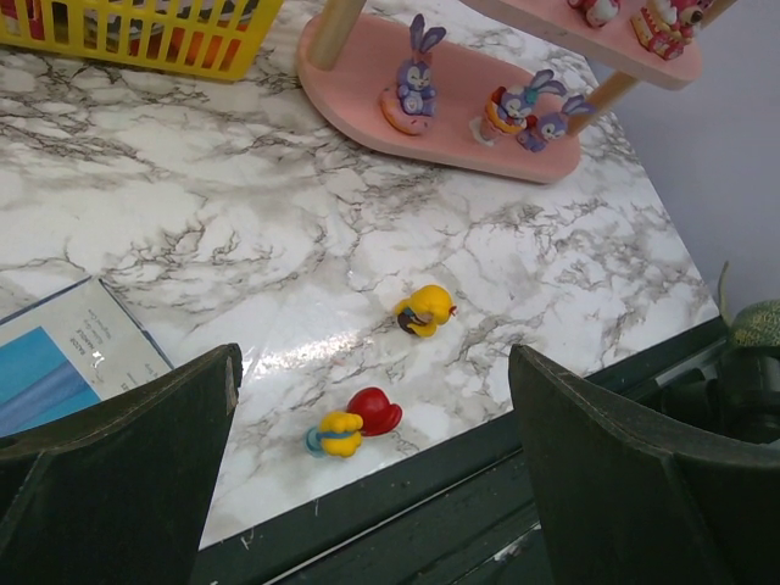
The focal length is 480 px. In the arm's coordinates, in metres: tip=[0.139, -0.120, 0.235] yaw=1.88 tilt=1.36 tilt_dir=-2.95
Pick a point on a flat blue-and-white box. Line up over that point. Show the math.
Flat blue-and-white box: pixel (73, 354)
Spot straight below the gripper: (229, 451)
Offset right in the image ≈ -0.103 m
Offset up in the image ≈ 0.045 m
Image right, in the arm's axes = (cos(yaw), sin(yaw)) = (cos(1.88), sin(1.88)) = (-0.304, 0.953)
Image up, in the arm's axes = (-sin(yaw), cos(yaw)) = (-0.953, -0.304)
Move = offset right · image right + offset up · image up = -0.103 · (-0.304, 0.953) + 0.045 · (-0.953, -0.304) = (-0.012, -0.112) m
Goal = tip + move = (0.139, -0.120) + (-0.012, -0.112) = (0.127, -0.232) m
Length of the move = √((-0.012)² + (-0.112)²) = 0.113 m
Lined up before moving (within 0.02 m)? 0.113 ≥ 0.02, so no
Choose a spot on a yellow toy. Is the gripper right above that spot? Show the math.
Yellow toy: pixel (425, 308)
Spot straight below the gripper: (229, 451)
Offset right in the image ≈ 0.132 m
Offset up in the image ≈ 0.116 m
Image right, in the arm's axes = (cos(yaw), sin(yaw)) = (cos(1.88), sin(1.88)) = (-0.304, 0.953)
Image up, in the arm's axes = (-sin(yaw), cos(yaw)) = (-0.953, -0.304)
Move = offset right · image right + offset up · image up = 0.132 · (-0.304, 0.953) + 0.116 · (-0.953, -0.304) = (-0.151, 0.091) m
Goal = tip + move = (0.139, -0.120) + (-0.151, 0.091) = (-0.012, -0.029) m
Length of the move = √((-0.151)² + 0.091²) = 0.176 m
Lined up (within 0.02 m)? 0.176 ≥ 0.02, so no
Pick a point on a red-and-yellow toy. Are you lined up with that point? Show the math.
Red-and-yellow toy: pixel (356, 421)
Spot straight below the gripper: (229, 451)
Offset right in the image ≈ 0.071 m
Offset up in the image ≈ 0.018 m
Image right, in the arm's axes = (cos(yaw), sin(yaw)) = (cos(1.88), sin(1.88)) = (-0.304, 0.953)
Image up, in the arm's axes = (-sin(yaw), cos(yaw)) = (-0.953, -0.304)
Move = offset right · image right + offset up · image up = 0.071 · (-0.304, 0.953) + 0.018 · (-0.953, -0.304) = (-0.039, 0.062) m
Goal = tip + move = (0.139, -0.120) + (-0.039, 0.062) = (0.100, -0.058) m
Length of the move = √((-0.039)² + 0.062²) = 0.073 m
Lined up (within 0.02 m)? 0.073 ≥ 0.02, so no
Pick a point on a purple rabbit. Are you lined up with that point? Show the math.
Purple rabbit: pixel (414, 85)
Spot straight below the gripper: (229, 451)
Offset right in the image ≈ 0.111 m
Offset up in the image ≈ 0.342 m
Image right, in the arm's axes = (cos(yaw), sin(yaw)) = (cos(1.88), sin(1.88)) = (-0.304, 0.953)
Image up, in the arm's axes = (-sin(yaw), cos(yaw)) = (-0.953, -0.304)
Move = offset right · image right + offset up · image up = 0.111 · (-0.304, 0.953) + 0.342 · (-0.953, -0.304) = (-0.360, 0.002) m
Goal = tip + move = (0.139, -0.120) + (-0.360, 0.002) = (-0.221, -0.118) m
Length of the move = √((-0.360)² + 0.002²) = 0.360 m
Lined up (within 0.02 m)? 0.360 ≥ 0.02, so no
